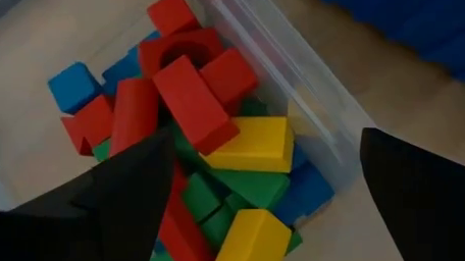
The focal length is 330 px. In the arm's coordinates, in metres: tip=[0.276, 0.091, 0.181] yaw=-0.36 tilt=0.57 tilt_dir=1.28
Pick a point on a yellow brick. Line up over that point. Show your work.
Yellow brick: pixel (254, 247)
Where the gripper would land: (266, 151)
Offset right in the picture ≈ -0.008 m
Offset up in the picture ≈ -0.058 m
Picture right, in the arm's axes = (cos(yaw), sin(yaw)) = (cos(-0.36), sin(-0.36)) = (0.936, -0.352)
Picture up, in the arm's axes = (-sin(yaw), cos(yaw)) = (0.352, 0.936)
Move = offset right × picture right + offset up × picture up = -0.008 × (0.936, -0.352) + (-0.058) × (0.352, 0.936) = (-0.028, -0.051) m
Goal = tip + move = (0.276, 0.091) + (-0.028, -0.051) = (0.248, 0.040) m
Length of the move = √((-0.028)² + (-0.051)²) = 0.058 m
Lined up before the move (within 0.02 m)? 0.058 ≥ 0.02, so no
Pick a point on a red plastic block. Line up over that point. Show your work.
Red plastic block: pixel (209, 127)
Where the gripper would land: (266, 151)
Offset right in the picture ≈ -0.036 m
Offset up in the picture ≈ 0.015 m
Picture right, in the arm's axes = (cos(yaw), sin(yaw)) = (cos(-0.36), sin(-0.36)) = (0.936, -0.352)
Picture up, in the arm's axes = (-sin(yaw), cos(yaw)) = (0.352, 0.936)
Move = offset right × picture right + offset up × picture up = -0.036 × (0.936, -0.352) + 0.015 × (0.352, 0.936) = (-0.028, 0.027) m
Goal = tip + move = (0.276, 0.091) + (-0.028, 0.027) = (0.248, 0.118) m
Length of the move = √((-0.028)² + 0.027²) = 0.039 m
Lined up before the move (within 0.02 m)? 0.039 ≥ 0.02, so no
